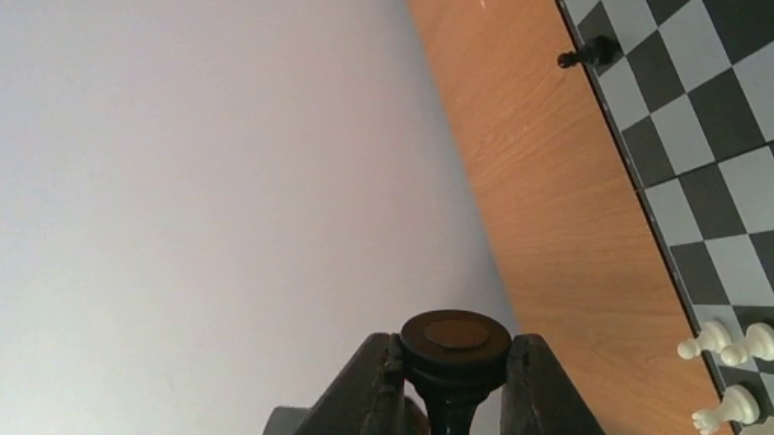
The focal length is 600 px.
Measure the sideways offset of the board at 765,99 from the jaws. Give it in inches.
Right by 4.4 in.
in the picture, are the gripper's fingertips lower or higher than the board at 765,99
Lower.
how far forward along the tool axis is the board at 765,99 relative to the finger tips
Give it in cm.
About 13.3 cm.
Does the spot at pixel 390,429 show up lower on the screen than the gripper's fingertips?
Yes.
